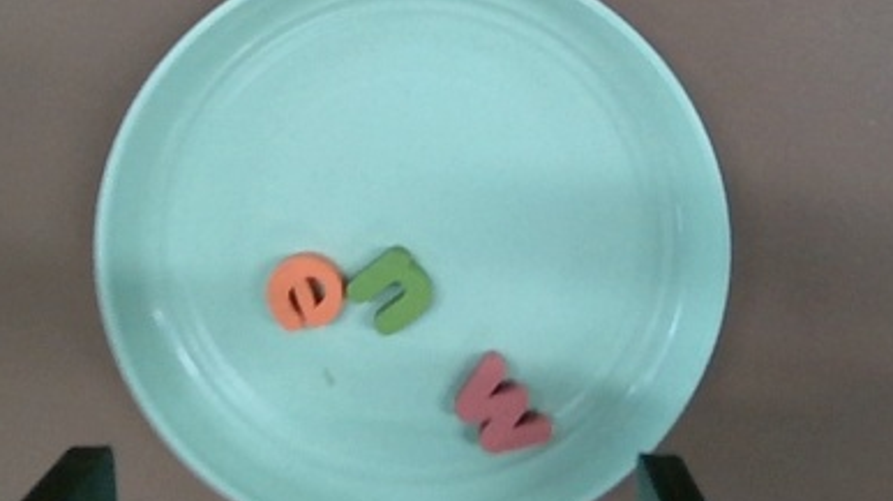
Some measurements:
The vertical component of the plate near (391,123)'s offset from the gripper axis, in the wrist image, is 5.3cm up.
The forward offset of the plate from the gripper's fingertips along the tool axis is 13.4cm.
